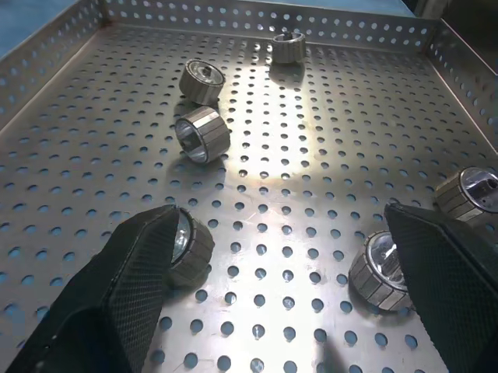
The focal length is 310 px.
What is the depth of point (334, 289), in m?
0.159
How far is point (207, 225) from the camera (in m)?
0.181
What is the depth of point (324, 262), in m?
0.170
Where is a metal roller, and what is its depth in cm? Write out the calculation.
Location: (203, 134)
Endpoints: (191, 113), (216, 157)
Size in pixels = √((216 − 191)² + (157 − 113)²) = 51 px
Real size ≈ 3.3 cm
Depth = focal length × real size / size in pixels = 310 × 3.3 / 51 = 20.1 cm
